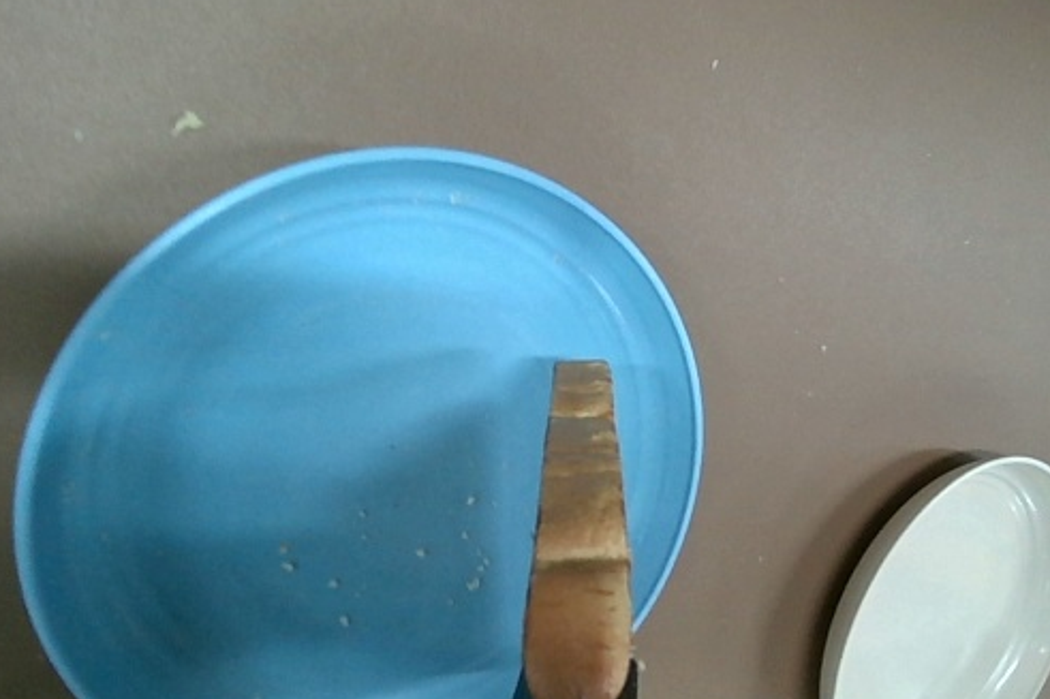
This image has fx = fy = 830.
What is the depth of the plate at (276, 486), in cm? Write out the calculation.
True span ≈ 19.8 cm
Edges: (72, 686), (633, 245)
Span in pixels = √((633 − 72)² + (686 − 245)²) = 714 px
Depth = focal length × true span ÷ span in pixels = 830 × 19.8 ÷ 714 = 23.0 cm
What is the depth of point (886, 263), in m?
0.37
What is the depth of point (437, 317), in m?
0.26
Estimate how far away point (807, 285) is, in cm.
34.9
